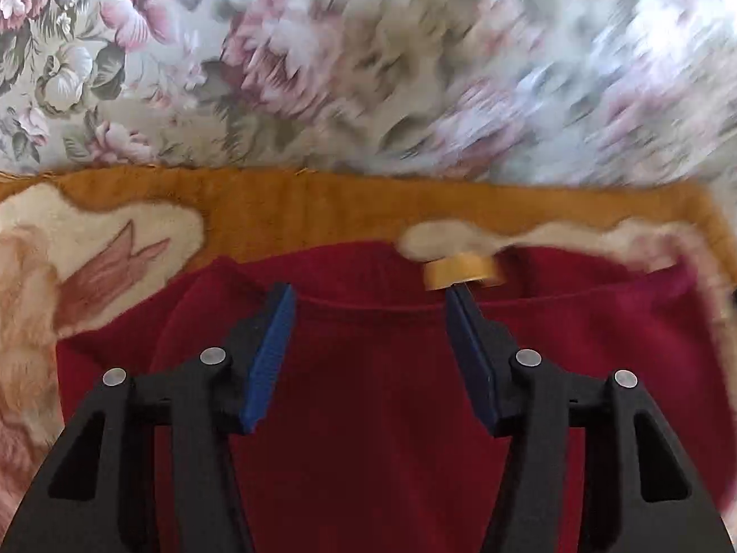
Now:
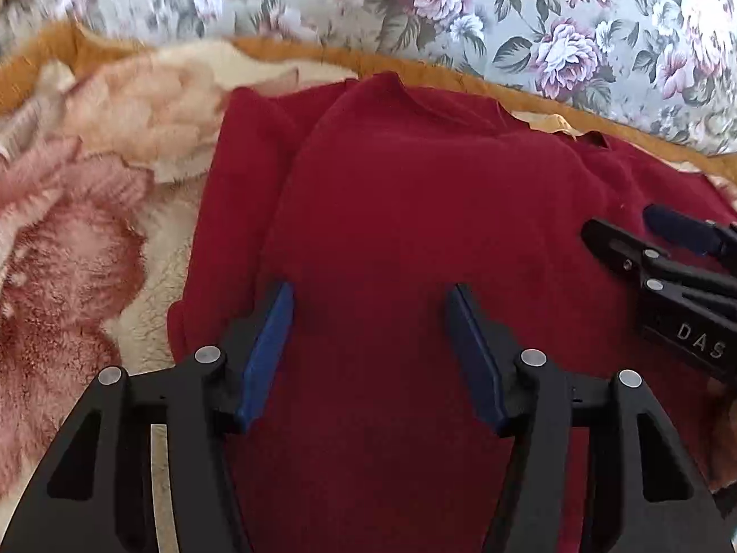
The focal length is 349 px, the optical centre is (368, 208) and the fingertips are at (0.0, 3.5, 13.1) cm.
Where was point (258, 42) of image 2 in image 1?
[88, 177]
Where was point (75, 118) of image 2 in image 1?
out of view
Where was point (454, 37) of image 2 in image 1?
[322, 132]
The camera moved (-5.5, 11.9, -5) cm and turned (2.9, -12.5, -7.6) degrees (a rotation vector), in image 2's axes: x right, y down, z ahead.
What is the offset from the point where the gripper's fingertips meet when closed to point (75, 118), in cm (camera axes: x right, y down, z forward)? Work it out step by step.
Match in image 1: out of view, so can't triangulate
Estimated depth ≈ 19.7 cm
Right of the camera ≈ -23.4 cm
Down from the camera ≈ -7.2 cm
From the fingertips = (right, down, depth) − fingertips = (-23.4, -7.2, 19.7) − (0.0, 3.5, 13.1) = (-23.4, -10.7, 6.6) cm
Is that point where the fingertips would close? no
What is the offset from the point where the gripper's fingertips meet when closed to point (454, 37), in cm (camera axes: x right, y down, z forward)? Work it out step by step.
Match in image 1: (322, 132)
Lens distortion: too large to triangulate
Estimated depth ≈ 29.4 cm
Right of the camera ≈ 8.1 cm
Down from the camera ≈ -16.1 cm
From the fingertips = (right, down, depth) − fingertips = (8.1, -16.1, 29.4) − (0.0, 3.5, 13.1) = (8.1, -19.6, 16.3) cm
Is that point where the fingertips would close? no
